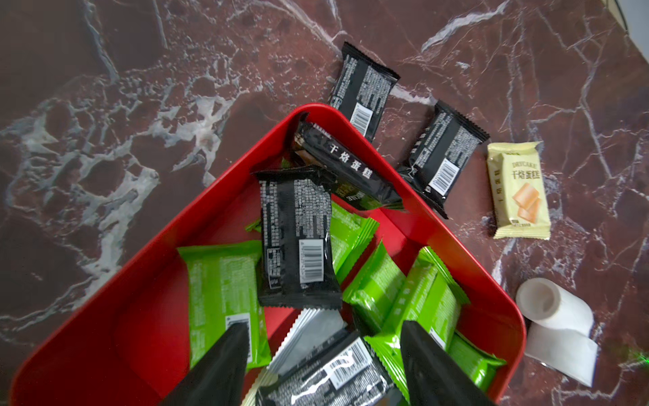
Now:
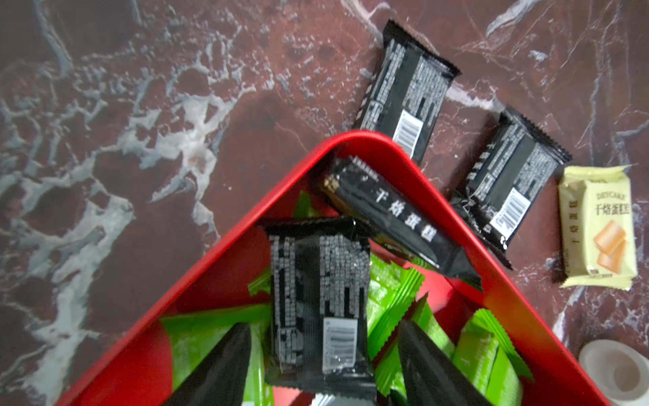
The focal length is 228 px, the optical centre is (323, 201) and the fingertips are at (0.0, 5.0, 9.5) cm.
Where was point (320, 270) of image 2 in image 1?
[295, 202]
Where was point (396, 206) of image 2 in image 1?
[344, 155]
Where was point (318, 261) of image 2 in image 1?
[293, 196]
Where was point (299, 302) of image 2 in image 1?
[281, 229]
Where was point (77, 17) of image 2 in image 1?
[123, 45]
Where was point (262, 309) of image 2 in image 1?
[256, 243]
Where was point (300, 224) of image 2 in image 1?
[280, 171]
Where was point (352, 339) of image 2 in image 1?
[320, 254]
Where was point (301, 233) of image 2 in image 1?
[281, 179]
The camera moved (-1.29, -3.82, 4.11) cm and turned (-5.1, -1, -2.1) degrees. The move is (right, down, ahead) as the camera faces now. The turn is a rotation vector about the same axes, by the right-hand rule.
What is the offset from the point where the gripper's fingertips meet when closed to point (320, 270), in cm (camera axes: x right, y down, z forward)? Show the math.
Match in image 1: (295, 202)
Lens distortion: small
With the camera's turn undone = (295, 202) rotated by (5.1, 1, 2.1) degrees = (299, 181)
Parallax in y = 181 - 270 = -89 px
Pixels from centre = 181 - 201 = -20 px
Depth = (focal length * move down - pixels from centre * move ahead) / parallax = (228 * (-3.82) - (-20) * 4.11) / (-89) = (-870.96 - (-82.2)) / (-89) = -788.76 / (-89) = 8.9 cm
Right of the camera ≈ -0.1 cm
Down from the camera ≈ 2.5 cm
From the fingertips = (right, down, depth) - fingertips = (-0.1, 2.5, 8.9) - (0.0, 5.0, 9.5) = (-0.1, -2.5, -0.6) cm
Is that point where the fingertips would close? no
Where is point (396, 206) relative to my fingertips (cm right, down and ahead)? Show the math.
Match in image 1: (344, 155)
Lens distortion: small
With the camera's turn undone = (344, 155) rotated by (5.1, 1, 2.1) degrees = (351, 134)
Parallax in y = 134 - 206 = -72 px
Pixels from centre = 134 - 201 = -67 px
Depth = (focal length * move down - pixels from centre * move ahead) / parallax = (228 * (-3.82) - (-67) * 4.11) / (-72) = (-870.96 - (-275.37)) / (-72) = -595.59 / (-72) = 8.3 cm
Right of the camera = (x - centre x) * depth / focal length = (396 - 323) * 8.3 / 228 = 2.7 cm
Down from the camera = (y - centre y) * depth / focal length = (206 - 201) * 8.3 / 228 = 0.2 cm
From the fingertips = (right, down, depth) - fingertips = (2.7, 0.2, 8.3) - (0.0, 5.0, 9.5) = (2.7, -4.8, -1.2) cm
Is that point where the fingertips would close? no
